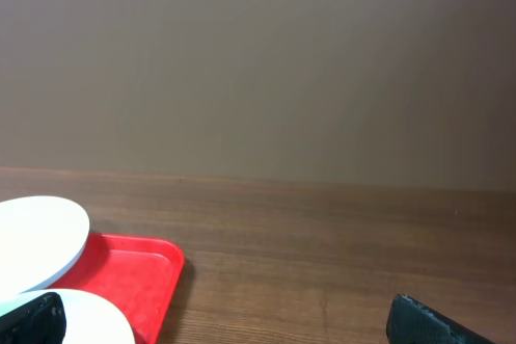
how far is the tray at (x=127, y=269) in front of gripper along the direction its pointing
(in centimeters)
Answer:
approx. 23.5 cm
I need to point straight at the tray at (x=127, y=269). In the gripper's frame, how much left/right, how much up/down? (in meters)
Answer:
left 0.114 m, down 0.174 m
